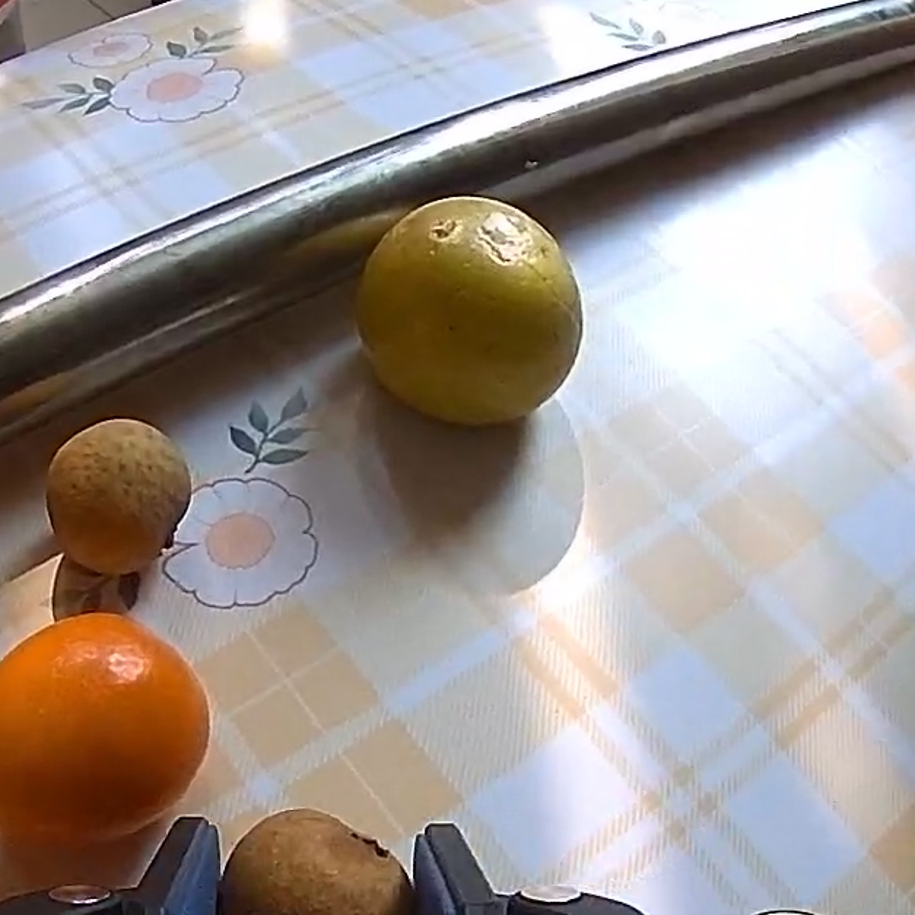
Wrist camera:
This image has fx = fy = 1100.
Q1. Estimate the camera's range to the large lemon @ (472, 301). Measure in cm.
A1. 20.1 centimeters

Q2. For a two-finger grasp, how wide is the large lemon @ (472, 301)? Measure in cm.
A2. 4.5 centimeters

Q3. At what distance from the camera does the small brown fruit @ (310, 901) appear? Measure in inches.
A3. 5.4 inches

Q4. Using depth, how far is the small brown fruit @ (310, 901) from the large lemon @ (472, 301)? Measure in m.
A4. 0.119 meters

